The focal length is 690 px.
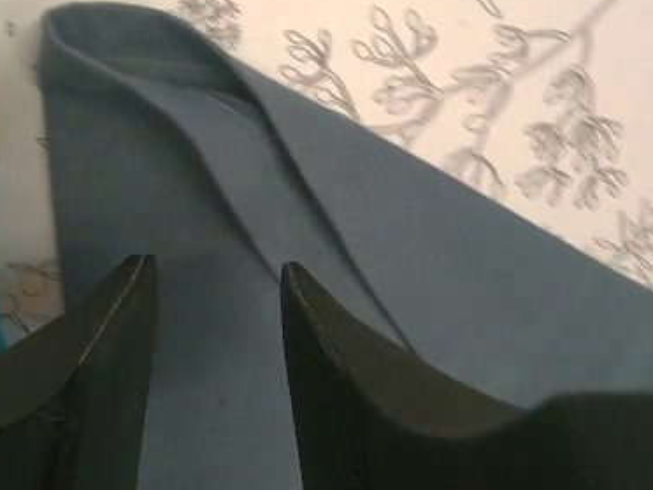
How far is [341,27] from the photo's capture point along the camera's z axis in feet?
0.581

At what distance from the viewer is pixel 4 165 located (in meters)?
0.162

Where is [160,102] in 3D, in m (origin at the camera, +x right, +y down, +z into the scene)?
(-0.041, -0.035, 0.164)

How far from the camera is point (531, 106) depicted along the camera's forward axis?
193 mm

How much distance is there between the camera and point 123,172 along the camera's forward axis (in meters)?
0.168

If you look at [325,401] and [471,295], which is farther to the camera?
[471,295]

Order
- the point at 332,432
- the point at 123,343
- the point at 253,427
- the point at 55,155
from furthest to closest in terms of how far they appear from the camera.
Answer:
the point at 253,427, the point at 55,155, the point at 123,343, the point at 332,432

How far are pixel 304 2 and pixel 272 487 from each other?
0.128m

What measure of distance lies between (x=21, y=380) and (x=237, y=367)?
0.106m

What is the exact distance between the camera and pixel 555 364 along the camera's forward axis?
0.662 feet

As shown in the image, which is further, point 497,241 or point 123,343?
point 497,241

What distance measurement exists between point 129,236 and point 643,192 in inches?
5.57

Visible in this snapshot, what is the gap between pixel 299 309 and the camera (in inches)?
4.49

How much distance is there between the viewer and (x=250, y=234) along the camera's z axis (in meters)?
0.177

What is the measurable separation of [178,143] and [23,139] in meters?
0.039

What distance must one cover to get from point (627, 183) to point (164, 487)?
150 mm

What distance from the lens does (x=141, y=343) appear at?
0.117 metres

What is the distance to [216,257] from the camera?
0.580ft

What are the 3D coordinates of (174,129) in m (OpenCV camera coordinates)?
(-0.038, -0.029, 0.167)

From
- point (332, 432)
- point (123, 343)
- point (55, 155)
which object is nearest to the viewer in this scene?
point (332, 432)

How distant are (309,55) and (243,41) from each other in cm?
1.8

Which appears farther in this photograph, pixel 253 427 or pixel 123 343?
pixel 253 427

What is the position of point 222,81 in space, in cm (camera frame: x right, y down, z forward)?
(-2.6, -4.1, 17.0)
